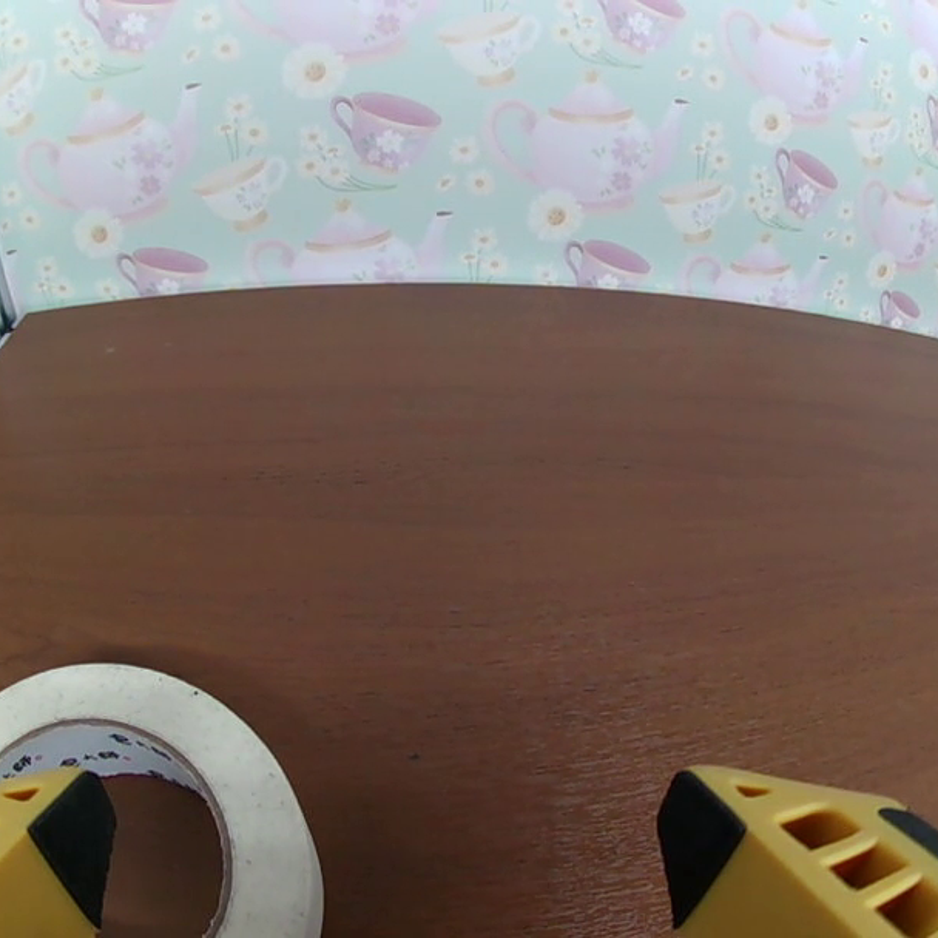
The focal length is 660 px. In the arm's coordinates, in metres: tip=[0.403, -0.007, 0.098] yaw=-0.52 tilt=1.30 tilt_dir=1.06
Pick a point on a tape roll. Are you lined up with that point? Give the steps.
Tape roll: pixel (101, 718)
Spot straight below the gripper: (405, 900)
Error right in the image ≈ -0.080 m
Error up in the image ≈ 0.035 m
Image right, in the arm's axes = (cos(yaw), sin(yaw)) = (cos(-0.52), sin(-0.52)) = (0.868, -0.497)
Image up, in the arm's axes = (-sin(yaw), cos(yaw)) = (0.497, 0.868)
Move = error right × image right + error up × image up = -0.080 × (0.868, -0.497) + 0.035 × (0.497, 0.868) = (-0.052, 0.070) m
Goal = tip + move = (0.403, -0.007) + (-0.052, 0.070) = (0.351, 0.063) m
Distance to move = √((-0.052)² + 0.070²) = 0.087 m
Lined up (within 0.02 m)? 0.087 ≥ 0.02, so no
